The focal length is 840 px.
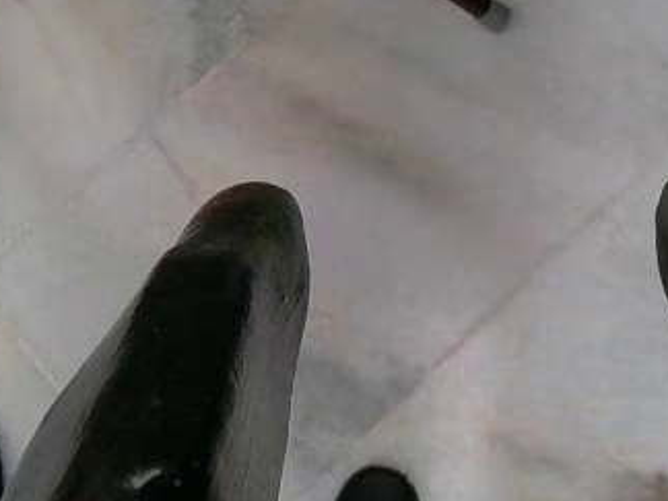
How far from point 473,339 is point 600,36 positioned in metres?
0.293

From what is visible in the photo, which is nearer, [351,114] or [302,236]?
[302,236]

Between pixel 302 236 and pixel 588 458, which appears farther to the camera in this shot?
pixel 588 458

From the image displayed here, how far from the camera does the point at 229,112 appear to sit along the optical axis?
2.395 feet

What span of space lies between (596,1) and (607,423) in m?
0.368

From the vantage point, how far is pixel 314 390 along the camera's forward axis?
2.253 ft

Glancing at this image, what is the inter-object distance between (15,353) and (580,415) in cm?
45.8

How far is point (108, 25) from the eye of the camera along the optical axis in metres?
0.754

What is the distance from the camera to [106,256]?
2.354 feet

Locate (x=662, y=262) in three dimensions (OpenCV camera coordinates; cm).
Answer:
(4.2, 0.2, 10.4)

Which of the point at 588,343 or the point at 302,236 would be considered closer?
the point at 302,236

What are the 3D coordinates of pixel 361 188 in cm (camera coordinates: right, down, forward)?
(2.4, -5.2, 71.0)

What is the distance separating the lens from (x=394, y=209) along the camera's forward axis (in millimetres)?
704

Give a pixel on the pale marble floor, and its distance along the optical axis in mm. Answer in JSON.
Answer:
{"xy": [419, 135], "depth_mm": 713}

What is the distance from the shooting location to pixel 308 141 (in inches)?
28.35

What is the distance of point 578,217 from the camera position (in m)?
0.690

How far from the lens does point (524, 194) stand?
2.287 ft

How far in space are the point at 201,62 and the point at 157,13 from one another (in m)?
0.065
